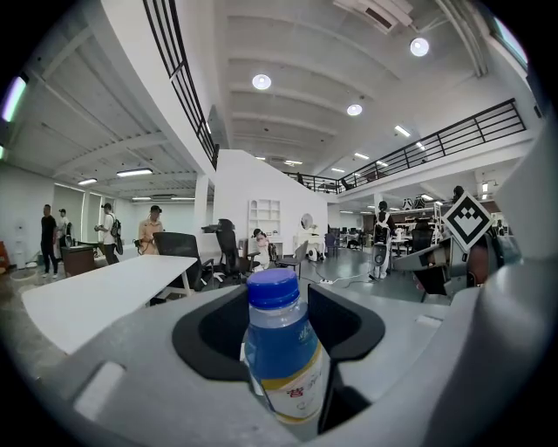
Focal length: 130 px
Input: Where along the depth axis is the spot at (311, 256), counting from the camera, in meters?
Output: 4.022 meters
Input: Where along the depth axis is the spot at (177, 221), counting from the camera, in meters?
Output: 5.188 meters
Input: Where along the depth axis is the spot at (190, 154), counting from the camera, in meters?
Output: 2.106 meters
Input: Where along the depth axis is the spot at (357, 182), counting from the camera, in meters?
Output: 6.133 meters
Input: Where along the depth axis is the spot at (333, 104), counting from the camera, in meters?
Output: 4.365 meters
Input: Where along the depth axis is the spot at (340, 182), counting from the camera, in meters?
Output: 7.222 meters
